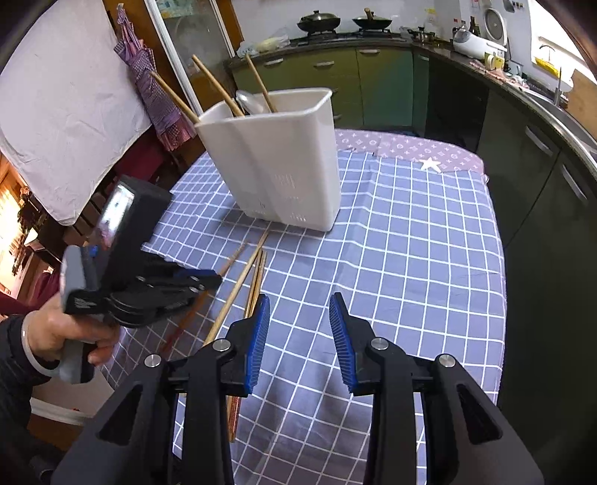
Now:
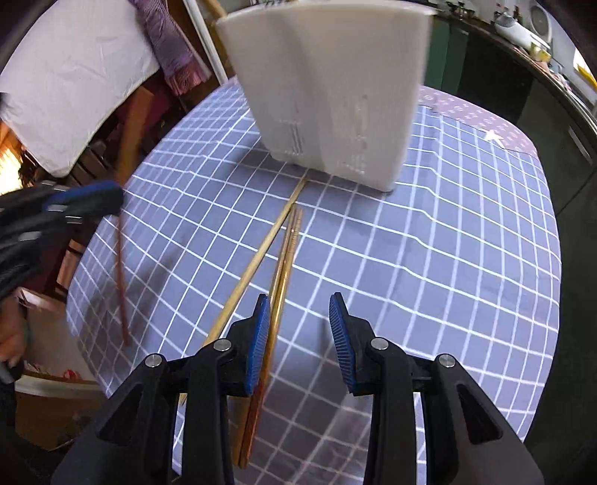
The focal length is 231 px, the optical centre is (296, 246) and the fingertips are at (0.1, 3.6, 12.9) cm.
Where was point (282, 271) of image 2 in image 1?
[253, 294]
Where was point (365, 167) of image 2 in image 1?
[304, 216]
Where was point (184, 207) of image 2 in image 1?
[184, 255]
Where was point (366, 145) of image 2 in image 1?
[300, 202]
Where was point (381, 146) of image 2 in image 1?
[310, 202]
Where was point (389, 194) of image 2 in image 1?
[329, 233]
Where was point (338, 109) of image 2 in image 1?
[277, 182]
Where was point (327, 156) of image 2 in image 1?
[279, 212]
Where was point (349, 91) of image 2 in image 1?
[279, 170]
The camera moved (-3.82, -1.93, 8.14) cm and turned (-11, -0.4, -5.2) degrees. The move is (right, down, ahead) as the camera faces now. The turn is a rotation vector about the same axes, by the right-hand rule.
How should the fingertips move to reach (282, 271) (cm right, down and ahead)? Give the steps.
Match in image 1: (253, 294)
Lens distortion: small
Without the rotation = (253, 294) rotated by (11, 0.4, 5.2) degrees = (253, 245)
Shift in x = 253 - 282 = -29 px
Pixels from centre = 253 - 296 = -43 px
Depth = (focal length × move right - pixels from centre × move ahead) / shift = (231 × (-3.82) - (-43) × 8.14) / (-29) = (-882.42 - (-350.02)) / (-29) = -532.4 / (-29) = 18.4 cm
Right of the camera = (x - centre x) × depth / focal length = (282 - 296) × 18.4 / 231 = -1.1 cm
Down from the camera = (y - centre y) × depth / focal length = (271 - 246) × 18.4 / 231 = 2.0 cm
From the fingertips = (right, down, depth) - fingertips = (-1.1, 2.0, 18.4) - (0.1, 3.6, 12.9) = (-1.2, -1.6, 5.5) cm
Is that point where the fingertips would close? no
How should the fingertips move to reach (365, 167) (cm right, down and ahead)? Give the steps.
Match in image 1: (304, 216)
Lens distortion: too large to triangulate
Depth by eye ≈ 17.6 cm
Right of the camera ≈ 5.7 cm
Down from the camera ≈ -6.5 cm
From the fingertips = (right, down, depth) - fingertips = (5.7, -6.5, 17.6) - (0.1, 3.6, 12.9) = (5.6, -10.1, 4.7) cm
Is that point where the fingertips would close? no
